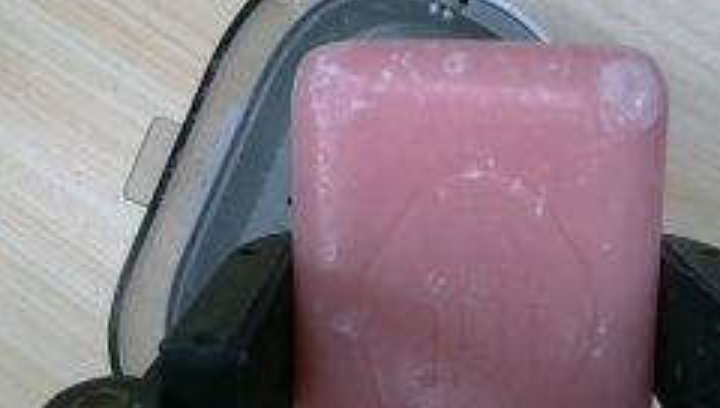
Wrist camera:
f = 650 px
| distance between the spot at pixel (355, 55) and the pink soap bar at (472, 316) | 3.8 centimeters |
| distance between the spot at pixel (13, 229) and the spot at pixel (73, 241) | 2.2 centimeters |
| distance between the spot at pixel (307, 166) and the spot at pixel (238, 385) | 3.1 centimeters |
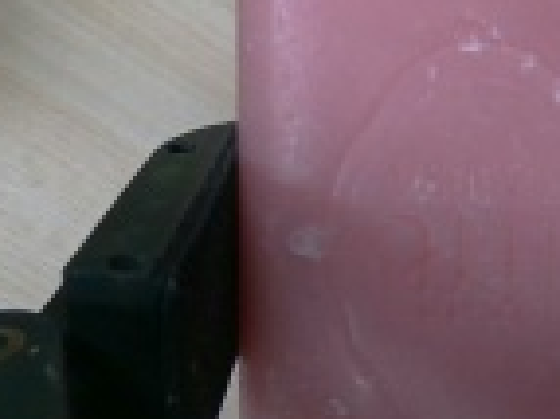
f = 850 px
| distance between the spot at pixel (538, 338) and the pink soap at (471, 225) | 1.4 centimeters |
| distance between the spot at pixel (80, 33) and the spot at pixel (182, 182) | 10.9 centimeters |
| distance between the spot at pixel (221, 13) and the spot at pixel (260, 268) | 10.2 centimeters |
